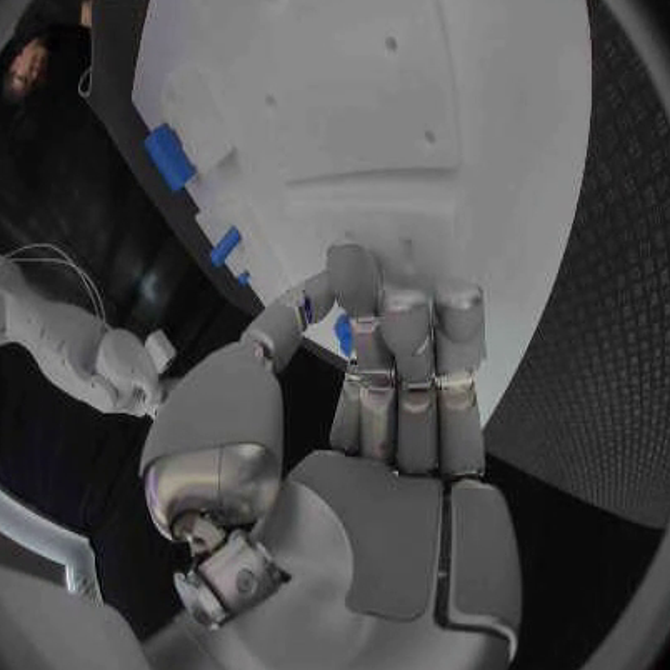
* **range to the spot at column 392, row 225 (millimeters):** 114
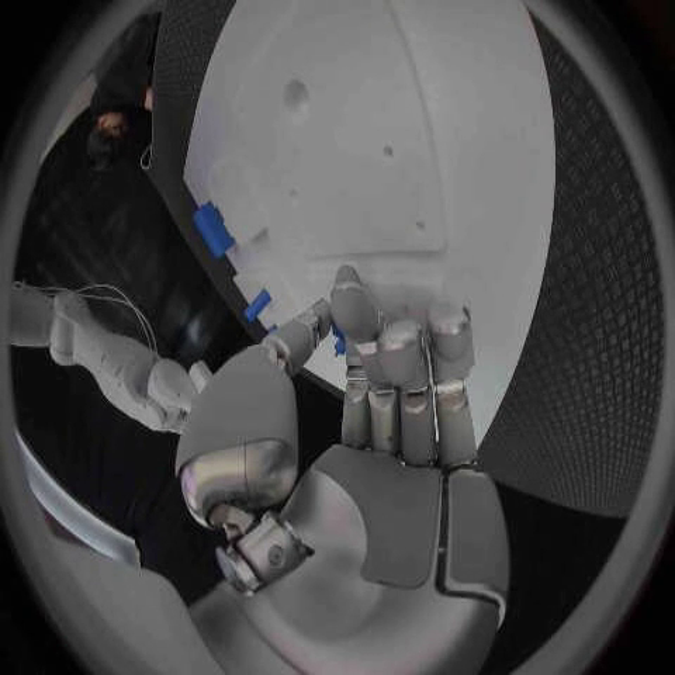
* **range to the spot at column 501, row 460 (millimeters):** 178
